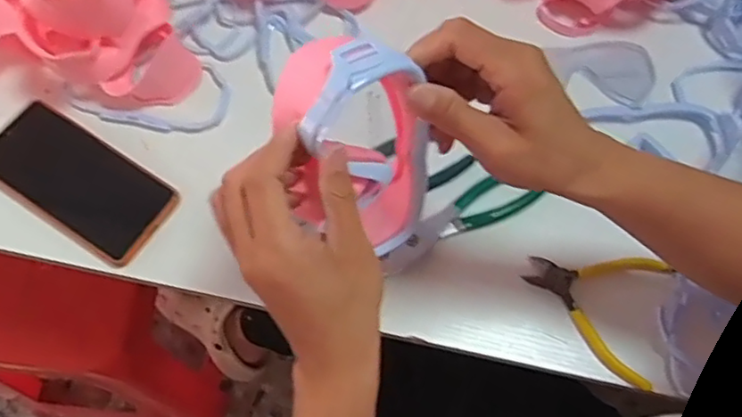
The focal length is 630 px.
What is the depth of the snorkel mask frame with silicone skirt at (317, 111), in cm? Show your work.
Edge pixels: (378, 44), (378, 256)
True span parallel to the image plane ≈ 12.7 cm
Apparent span = 256 - 44 = 212 px
Depth = focal length · true span / apparent span = 630 · 12.7 / 212 = 37.7 cm
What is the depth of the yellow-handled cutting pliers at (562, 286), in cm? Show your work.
Edge pixels: (531, 274), (671, 273)
True span parallel to the image plane ≈ 11.2 cm
Apparent span = √((671 - 531)² + (274 - 273)²) = 140 px
Depth = focal length · true span / apparent span = 630 · 11.2 / 140 = 50.4 cm
